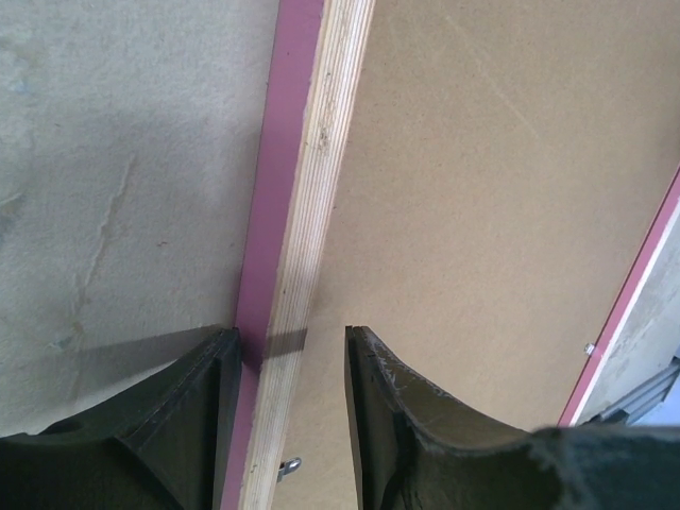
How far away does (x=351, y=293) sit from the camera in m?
0.169

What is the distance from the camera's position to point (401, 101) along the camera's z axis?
0.481ft

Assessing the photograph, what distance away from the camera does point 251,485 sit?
0.532 ft

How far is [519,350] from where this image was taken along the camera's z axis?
0.290m

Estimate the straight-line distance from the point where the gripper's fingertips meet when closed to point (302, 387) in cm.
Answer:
3.5

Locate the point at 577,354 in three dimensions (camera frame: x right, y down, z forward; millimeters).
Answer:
(186, 78, 365)

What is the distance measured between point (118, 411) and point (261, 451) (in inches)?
3.61

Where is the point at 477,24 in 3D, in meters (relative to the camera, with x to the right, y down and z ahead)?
(0.046, -0.077, 0.156)

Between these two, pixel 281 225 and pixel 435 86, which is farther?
pixel 435 86

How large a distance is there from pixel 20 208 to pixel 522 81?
0.175 metres

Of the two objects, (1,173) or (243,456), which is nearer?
(1,173)

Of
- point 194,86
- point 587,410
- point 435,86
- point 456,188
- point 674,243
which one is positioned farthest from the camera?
point 587,410

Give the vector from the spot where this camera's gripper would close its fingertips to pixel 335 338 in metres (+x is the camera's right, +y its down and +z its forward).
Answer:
(0.013, 0.005, 0.027)

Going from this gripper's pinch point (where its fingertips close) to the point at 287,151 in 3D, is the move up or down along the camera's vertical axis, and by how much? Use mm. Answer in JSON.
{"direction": "up", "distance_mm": 54}

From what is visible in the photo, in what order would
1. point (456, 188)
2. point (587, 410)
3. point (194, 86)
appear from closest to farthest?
point (194, 86) < point (456, 188) < point (587, 410)

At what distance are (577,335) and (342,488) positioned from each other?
0.221 metres

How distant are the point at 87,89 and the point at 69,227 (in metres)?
0.033

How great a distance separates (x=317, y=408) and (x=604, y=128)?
200mm

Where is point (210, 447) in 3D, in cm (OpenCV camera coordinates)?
(-3.0, 4.4, 10.2)

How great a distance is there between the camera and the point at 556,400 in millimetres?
381

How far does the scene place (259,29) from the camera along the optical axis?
117 millimetres

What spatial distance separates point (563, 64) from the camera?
0.640 ft

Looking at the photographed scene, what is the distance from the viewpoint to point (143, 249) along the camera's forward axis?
0.398 ft

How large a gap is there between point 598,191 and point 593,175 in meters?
0.017

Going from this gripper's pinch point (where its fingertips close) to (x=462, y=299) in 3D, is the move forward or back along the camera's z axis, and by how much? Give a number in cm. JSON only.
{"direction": "forward", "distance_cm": 7.4}

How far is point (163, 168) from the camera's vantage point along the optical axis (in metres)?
0.116

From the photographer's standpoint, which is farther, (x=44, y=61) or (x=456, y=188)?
(x=456, y=188)
